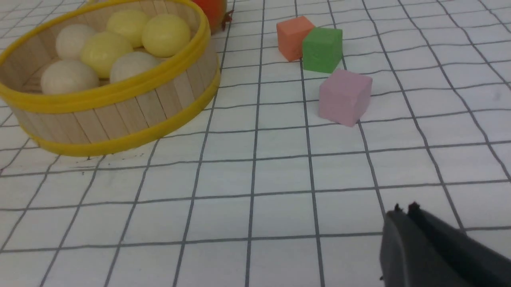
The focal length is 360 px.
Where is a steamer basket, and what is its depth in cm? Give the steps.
Location: (100, 120)
Edge pixels: (7, 103), (214, 49)
Size in the image = √((214 − 7)² + (103 − 49)²) = 214 px
True size ≈ 20.1 cm
Depth = focal length × true size / size in the image = 360 × 20.1 / 214 = 33.8 cm
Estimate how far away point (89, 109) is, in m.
0.31
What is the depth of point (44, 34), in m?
0.43
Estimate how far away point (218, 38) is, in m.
0.50
